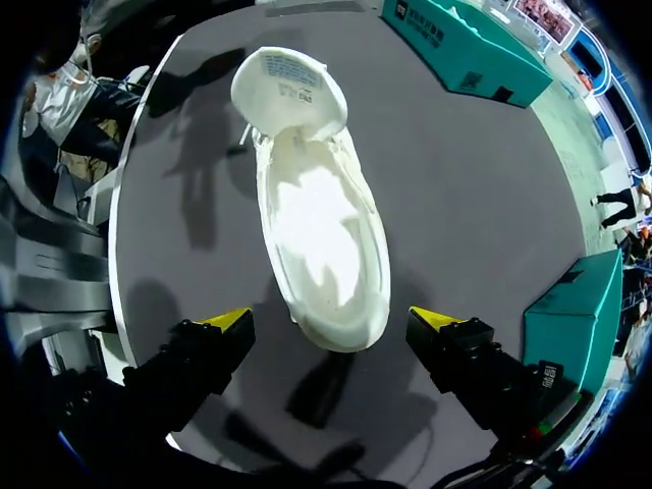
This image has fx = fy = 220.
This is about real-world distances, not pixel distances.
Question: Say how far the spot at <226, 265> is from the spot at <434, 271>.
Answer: 23.6 cm

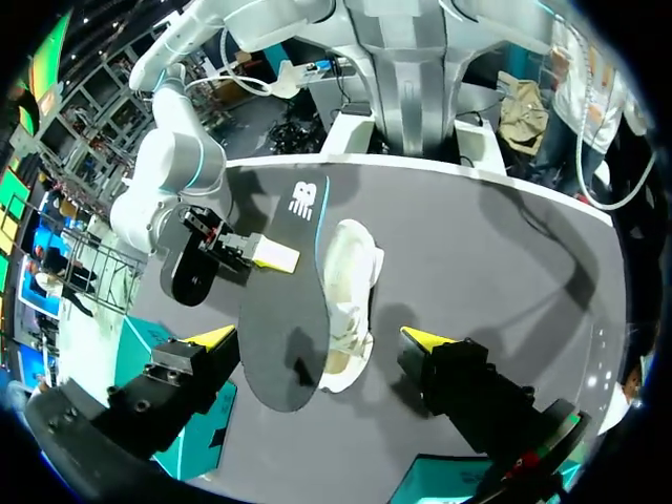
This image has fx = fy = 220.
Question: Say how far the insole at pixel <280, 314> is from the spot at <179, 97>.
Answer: 52.6 cm

